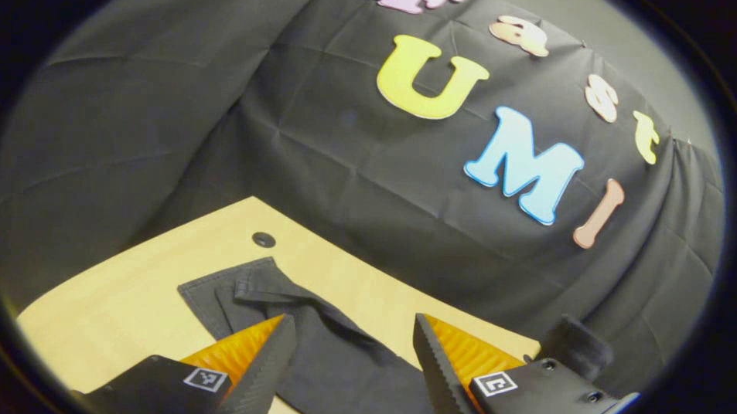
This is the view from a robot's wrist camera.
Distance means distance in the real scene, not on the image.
The point at [385, 116] lies at a distance from the point at [216, 204] of about ninety-four centimetres.
The point at [513, 350] is at a depth of fifty-six centimetres.
In camera coordinates, the point at [385, 116] has a depth of eighty centimetres.
Looking through the camera, the point at [372, 236] is about eighty-six centimetres away.
In the real scene, the point at [261, 371] and the point at [157, 274] are separated by forty centimetres, point to point.
Between the point at [261, 371] and the point at [216, 204], the one lying at greater depth is the point at [216, 204].
